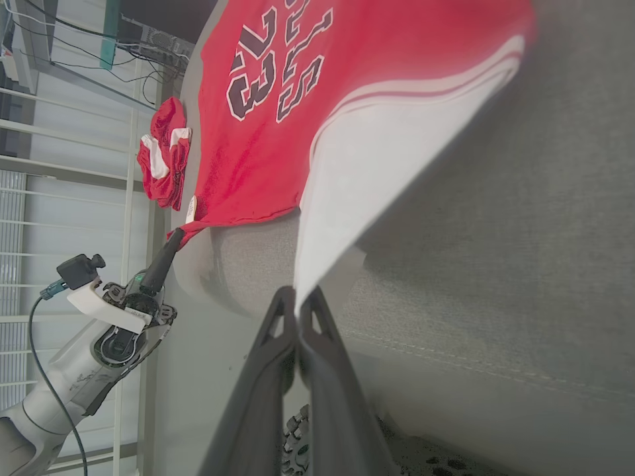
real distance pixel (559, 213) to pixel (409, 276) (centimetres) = 7.1
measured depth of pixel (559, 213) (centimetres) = 12.2
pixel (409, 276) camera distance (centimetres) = 17.4
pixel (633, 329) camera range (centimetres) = 10.9
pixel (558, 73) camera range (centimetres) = 12.1
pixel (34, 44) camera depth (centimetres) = 89.9
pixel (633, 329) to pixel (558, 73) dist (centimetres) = 9.1
